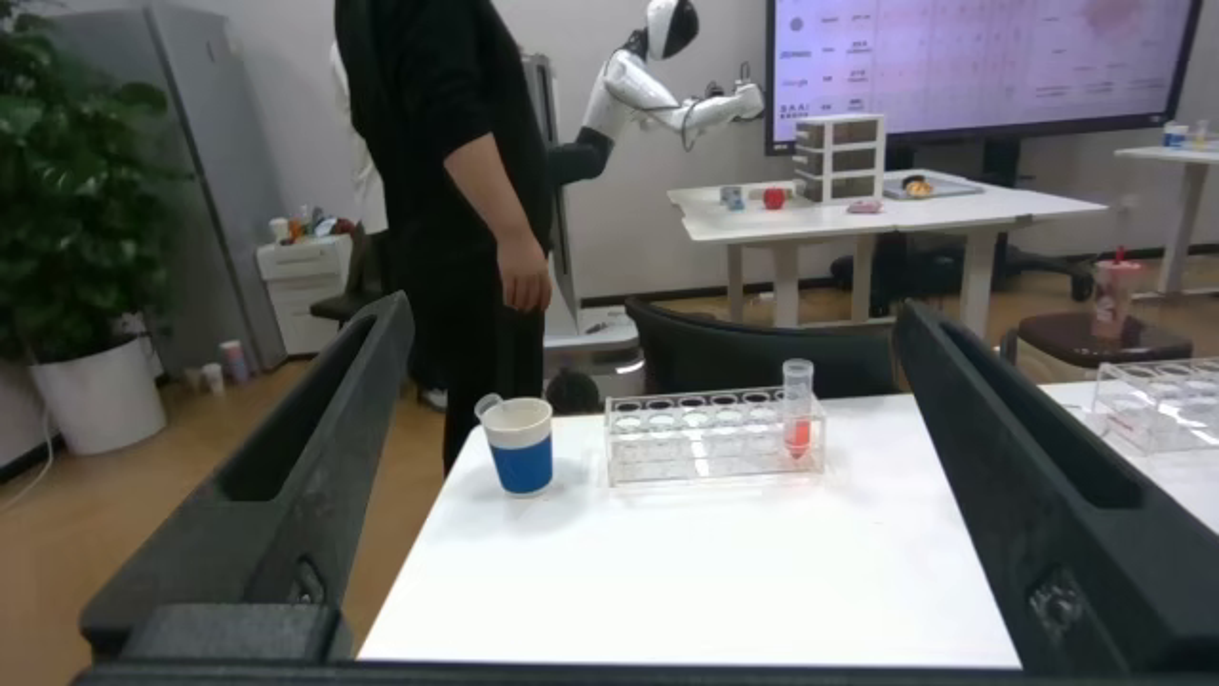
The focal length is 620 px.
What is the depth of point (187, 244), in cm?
288.1
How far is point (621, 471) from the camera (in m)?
0.686
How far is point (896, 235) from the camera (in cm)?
313.6
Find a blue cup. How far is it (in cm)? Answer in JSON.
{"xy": [519, 418], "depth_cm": 68.6}
